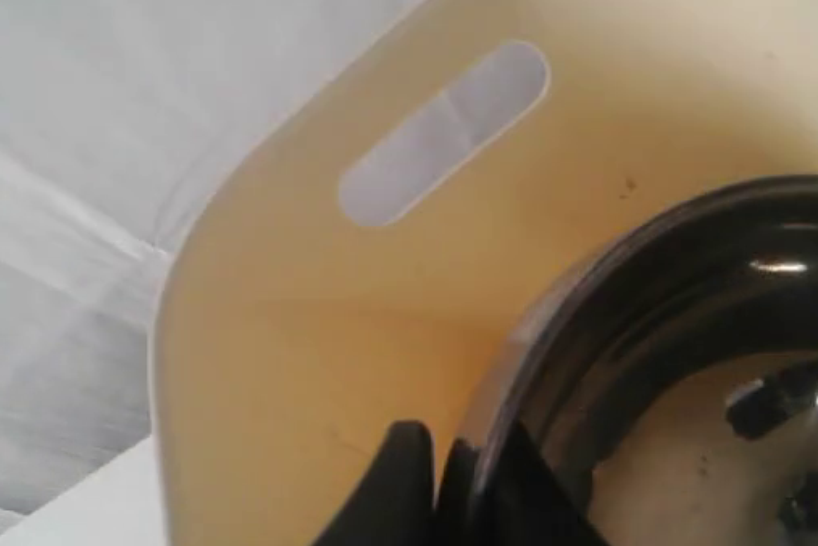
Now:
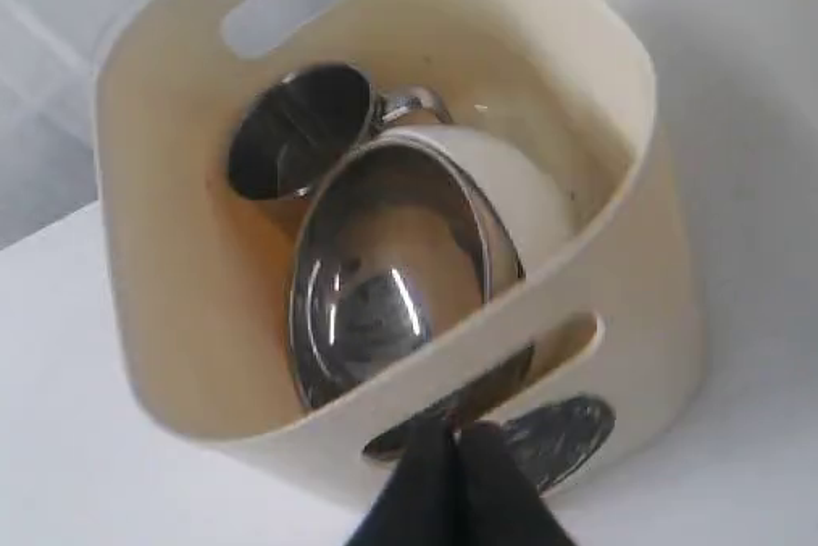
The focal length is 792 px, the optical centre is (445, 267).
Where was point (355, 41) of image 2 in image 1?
[533, 179]
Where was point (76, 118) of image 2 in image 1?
[142, 308]
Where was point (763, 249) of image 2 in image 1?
out of view
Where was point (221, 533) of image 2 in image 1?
out of view
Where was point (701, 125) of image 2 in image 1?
out of view
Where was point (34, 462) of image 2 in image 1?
out of view
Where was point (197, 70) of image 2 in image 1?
[311, 267]
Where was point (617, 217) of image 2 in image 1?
out of view
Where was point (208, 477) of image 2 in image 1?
out of view
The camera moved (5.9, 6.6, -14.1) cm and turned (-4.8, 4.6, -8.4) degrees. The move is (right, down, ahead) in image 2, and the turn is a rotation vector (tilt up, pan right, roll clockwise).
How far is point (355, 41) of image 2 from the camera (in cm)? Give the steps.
In image 1: (533, 179)
Lens distortion: small
With the camera's turn undone = (533, 179) rotated by (4.8, -4.6, 8.4) degrees = (487, 121)
Disparity in x = 487 - 355 = 132 px
Pixels from centre = 487 - 445 = 42 px
Depth = (focal length * move right - pixels from centre * move ahead) / disparity = (792 * 5.9 - 42 * (-14.1)) / 132 = (4672.8 - (-592.2)) / 132 = 5265 / 132 = 39.9 cm
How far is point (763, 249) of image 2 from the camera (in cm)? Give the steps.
In image 1: out of view, so can't triangulate
Estimated depth ≈ 33.7 cm
